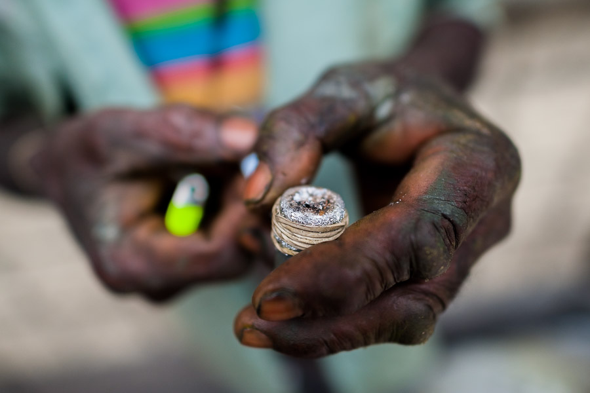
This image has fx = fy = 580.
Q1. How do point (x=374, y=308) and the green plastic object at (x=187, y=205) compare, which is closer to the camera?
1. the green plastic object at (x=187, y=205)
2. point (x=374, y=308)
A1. 2

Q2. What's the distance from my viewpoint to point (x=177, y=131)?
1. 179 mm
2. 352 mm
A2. 1

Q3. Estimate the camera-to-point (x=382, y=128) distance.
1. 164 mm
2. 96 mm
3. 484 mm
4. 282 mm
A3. 1

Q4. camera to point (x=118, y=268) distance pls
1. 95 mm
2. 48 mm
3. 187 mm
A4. 3

